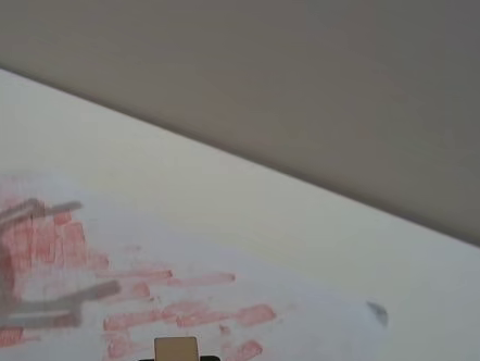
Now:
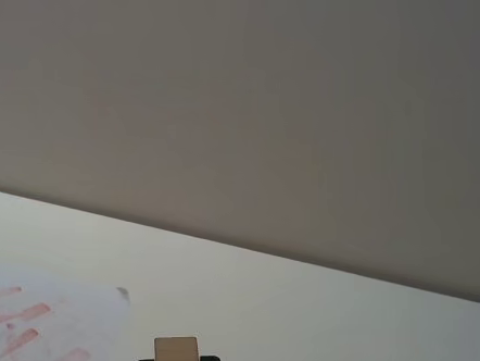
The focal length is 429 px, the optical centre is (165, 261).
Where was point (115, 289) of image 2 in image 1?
[366, 305]
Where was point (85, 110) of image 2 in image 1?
[358, 44]
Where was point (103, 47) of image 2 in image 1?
out of view
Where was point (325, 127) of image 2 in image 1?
out of view
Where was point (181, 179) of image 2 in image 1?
out of view
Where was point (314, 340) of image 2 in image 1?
out of view
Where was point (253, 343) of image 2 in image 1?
out of view
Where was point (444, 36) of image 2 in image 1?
out of view
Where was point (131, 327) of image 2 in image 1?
out of view
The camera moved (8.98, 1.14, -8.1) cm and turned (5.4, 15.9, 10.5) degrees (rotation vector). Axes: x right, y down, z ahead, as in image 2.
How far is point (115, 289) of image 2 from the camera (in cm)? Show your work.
In image 1: (366, 305)
Lens distortion: small
Without the rotation = (366, 305) rotated by (-5.4, -15.9, -10.5) degrees = (244, 316)
Parallax in x = 244 − 115 = 129 px
Pixels from centre = 244 − 165 = 79 px
Depth = (focal length × move right − pixels from centre × move ahead) / parallax = (429 × 8.98 − 79 × (-8.1)) / 129 = (3852.42 − (-639.9)) / 129 = 4492.32 / 129 = 34.8 cm
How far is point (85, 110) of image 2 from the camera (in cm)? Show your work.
In image 1: (358, 44)
Lens distortion: small
Without the rotation = (358, 44) rotated by (-5.4, -15.9, -10.5) degrees = (190, 87)
Parallax in x = 190 − 85 = 105 px
Pixels from centre = 190 − 165 = 25 px
Depth = (focal length × move right − pixels from centre × move ahead) / parallax = (429 × 8.98 − 25 × (-8.1)) / 105 = (3852.42 − (-202.5)) / 105 = 4054.92 / 105 = 38.6 cm
